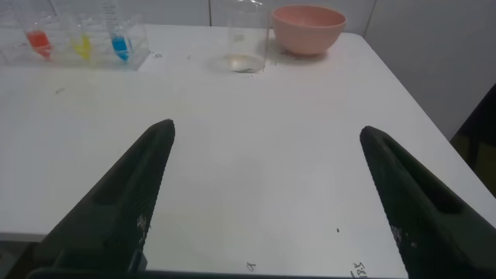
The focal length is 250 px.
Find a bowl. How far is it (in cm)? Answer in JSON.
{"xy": [318, 20], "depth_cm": 55.5}
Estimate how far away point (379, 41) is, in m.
0.658
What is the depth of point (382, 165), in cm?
9.6
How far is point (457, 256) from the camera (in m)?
0.062
